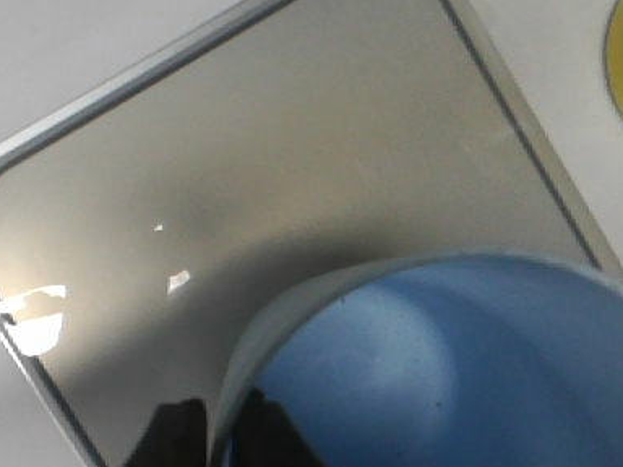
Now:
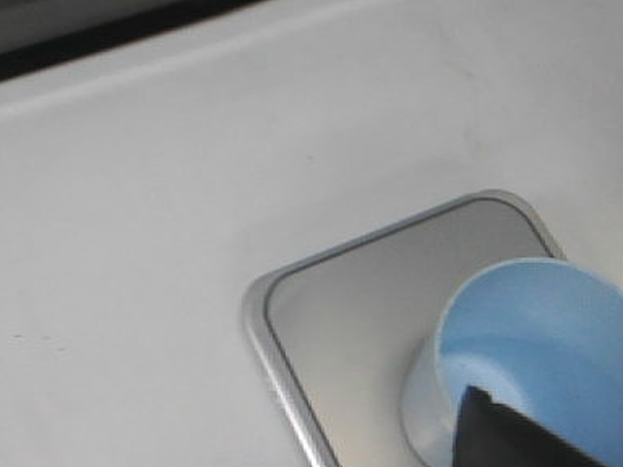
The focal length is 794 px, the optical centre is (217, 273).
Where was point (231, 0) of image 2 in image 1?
out of view
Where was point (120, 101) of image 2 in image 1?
out of view
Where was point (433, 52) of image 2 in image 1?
out of view
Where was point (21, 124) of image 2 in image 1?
out of view
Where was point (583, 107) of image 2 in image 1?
out of view
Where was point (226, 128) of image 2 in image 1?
out of view
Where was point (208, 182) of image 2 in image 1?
out of view
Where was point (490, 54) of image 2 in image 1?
out of view
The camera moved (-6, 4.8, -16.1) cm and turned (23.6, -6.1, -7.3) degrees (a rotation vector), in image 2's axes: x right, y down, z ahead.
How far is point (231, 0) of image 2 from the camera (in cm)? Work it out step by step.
Match in image 1: out of view, so can't triangulate
Estimated depth ≈ 44.9 cm
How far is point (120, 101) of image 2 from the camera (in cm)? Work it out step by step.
Match in image 1: out of view, so can't triangulate
Estimated depth ≈ 42.1 cm
